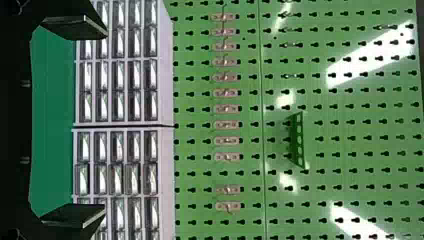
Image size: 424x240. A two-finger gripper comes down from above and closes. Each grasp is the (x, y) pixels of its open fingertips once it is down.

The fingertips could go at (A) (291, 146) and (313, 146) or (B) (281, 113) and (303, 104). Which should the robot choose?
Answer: A

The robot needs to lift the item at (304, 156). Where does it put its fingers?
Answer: [[290, 141], [313, 133]]

